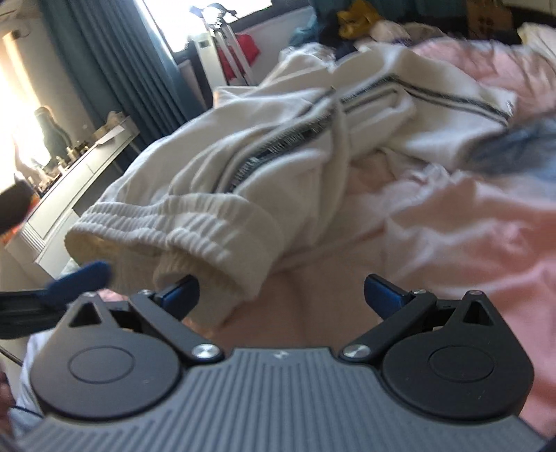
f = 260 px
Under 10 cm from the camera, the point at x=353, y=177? No.
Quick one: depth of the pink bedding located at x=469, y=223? It's 17.9 cm away.
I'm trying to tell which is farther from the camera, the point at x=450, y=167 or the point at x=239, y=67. The point at x=239, y=67 is the farther one.
